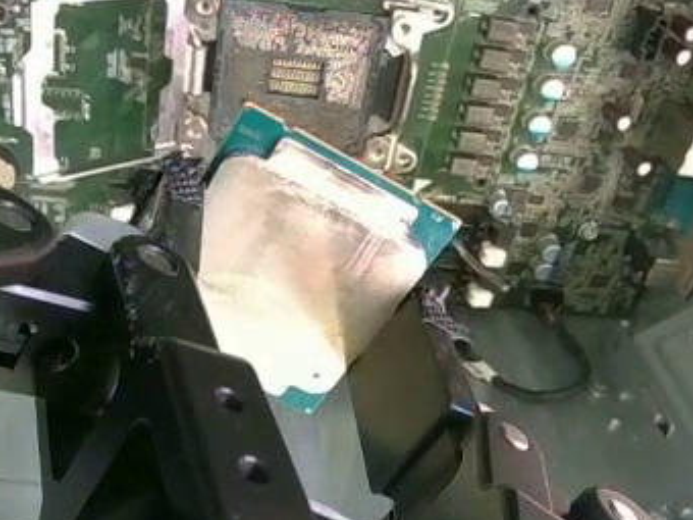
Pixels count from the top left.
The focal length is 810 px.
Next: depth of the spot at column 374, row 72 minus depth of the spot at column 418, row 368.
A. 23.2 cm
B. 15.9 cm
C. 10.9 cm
B. 15.9 cm
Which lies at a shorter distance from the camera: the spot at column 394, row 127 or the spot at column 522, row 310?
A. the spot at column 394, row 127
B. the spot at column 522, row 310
A. the spot at column 394, row 127
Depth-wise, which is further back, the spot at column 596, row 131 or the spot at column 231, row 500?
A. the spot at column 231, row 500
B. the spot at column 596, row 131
B. the spot at column 596, row 131
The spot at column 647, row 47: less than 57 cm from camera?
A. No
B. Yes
B. Yes
